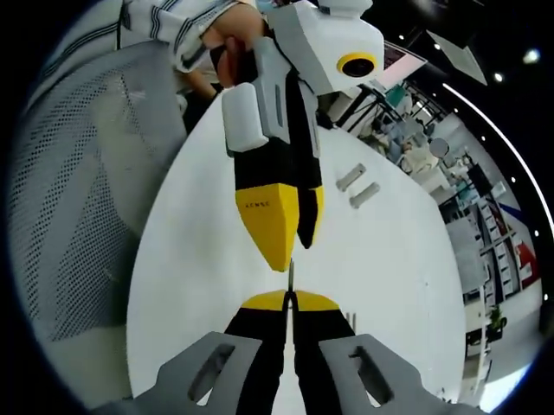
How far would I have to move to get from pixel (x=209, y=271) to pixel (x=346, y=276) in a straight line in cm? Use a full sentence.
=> Pixel (x=209, y=271) and pixel (x=346, y=276) sit about 18.8cm from each other.
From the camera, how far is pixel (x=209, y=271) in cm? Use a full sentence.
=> Looking through the camera, pixel (x=209, y=271) is about 16.8cm away.
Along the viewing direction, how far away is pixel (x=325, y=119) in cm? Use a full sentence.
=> From the lens, pixel (x=325, y=119) is about 45.5cm away.
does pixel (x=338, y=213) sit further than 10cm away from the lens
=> Yes
